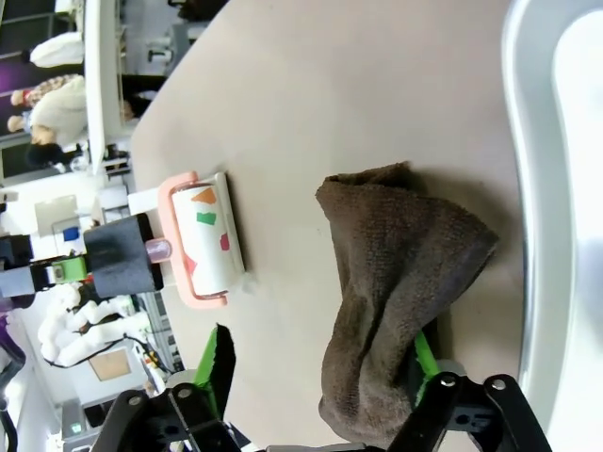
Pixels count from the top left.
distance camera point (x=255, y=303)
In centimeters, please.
35.7 cm
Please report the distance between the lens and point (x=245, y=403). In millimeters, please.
479 mm
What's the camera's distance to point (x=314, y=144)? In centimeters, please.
23.3 cm
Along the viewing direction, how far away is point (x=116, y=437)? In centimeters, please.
6.9 cm
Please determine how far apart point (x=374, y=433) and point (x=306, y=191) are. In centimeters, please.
16.8 cm
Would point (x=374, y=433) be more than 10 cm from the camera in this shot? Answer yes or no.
Yes
